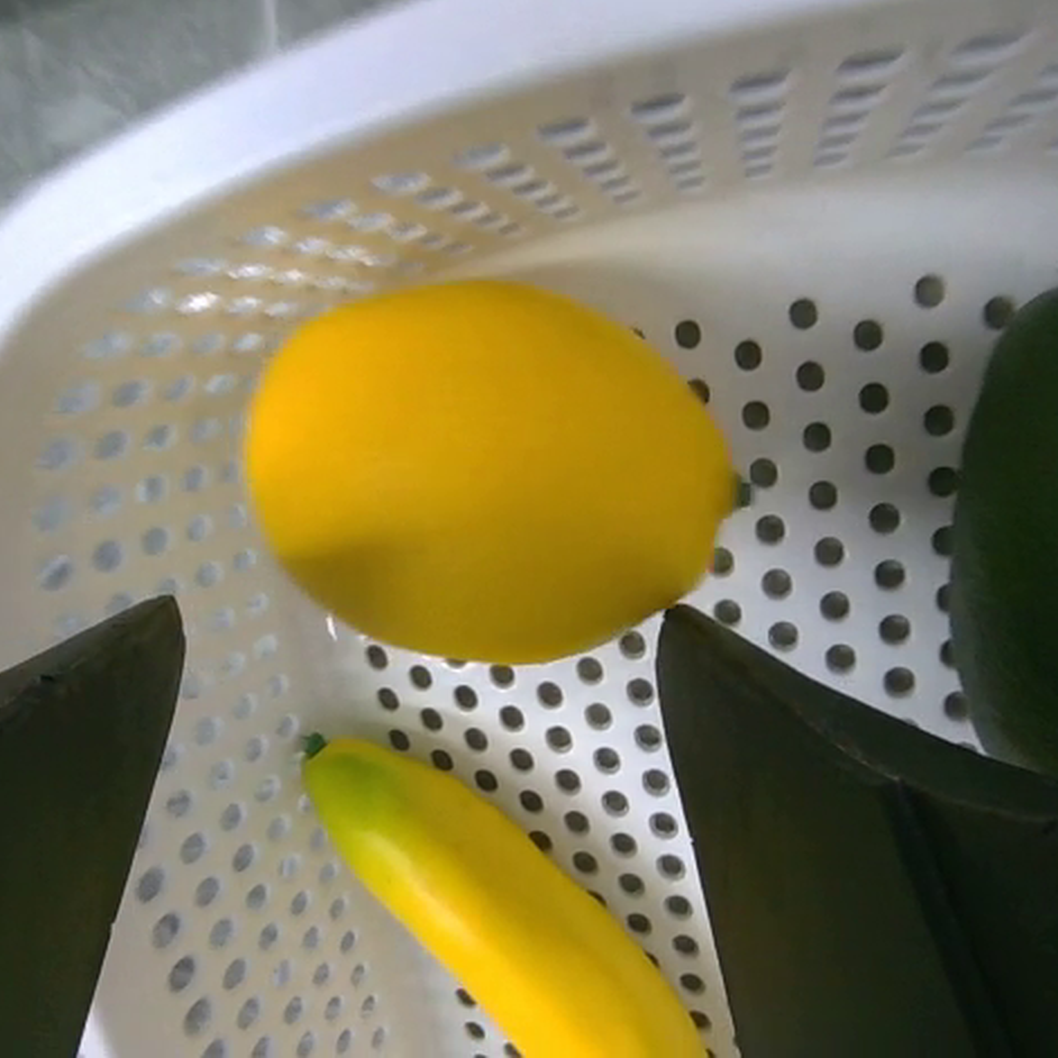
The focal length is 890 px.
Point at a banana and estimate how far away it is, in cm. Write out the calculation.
Location: (495, 901)
Endpoints: (443, 965), (554, 863)
Apparent span = sqrt((554 - 443)^2 + (965 - 863)^2) = 151 px
Real span: about 3.4 cm
Depth = focal length * real span / apparent span = 890 * 3.4 / 151 = 20.0 cm
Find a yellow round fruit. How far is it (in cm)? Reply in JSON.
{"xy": [484, 461], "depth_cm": 13.7}
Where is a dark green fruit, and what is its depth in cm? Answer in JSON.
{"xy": [1056, 544], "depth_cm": 12.2}
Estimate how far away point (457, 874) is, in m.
0.198
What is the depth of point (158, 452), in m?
0.175
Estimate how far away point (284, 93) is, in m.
0.100
